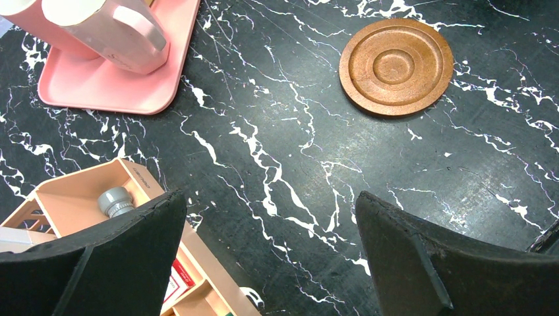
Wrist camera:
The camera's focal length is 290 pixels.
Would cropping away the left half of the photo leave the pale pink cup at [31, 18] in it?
No.
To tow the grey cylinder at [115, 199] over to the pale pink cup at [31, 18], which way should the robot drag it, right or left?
Left.
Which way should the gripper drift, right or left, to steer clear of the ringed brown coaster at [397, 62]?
Left.
